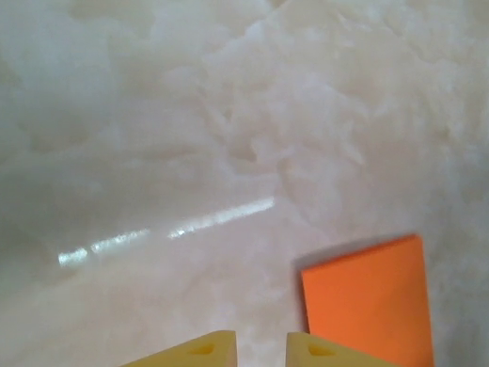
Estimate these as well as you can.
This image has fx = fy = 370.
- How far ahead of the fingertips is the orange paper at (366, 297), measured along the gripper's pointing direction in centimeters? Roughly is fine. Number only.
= 9
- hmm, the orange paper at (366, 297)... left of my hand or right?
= right
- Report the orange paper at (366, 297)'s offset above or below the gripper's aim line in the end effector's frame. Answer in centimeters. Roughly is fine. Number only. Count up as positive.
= -6
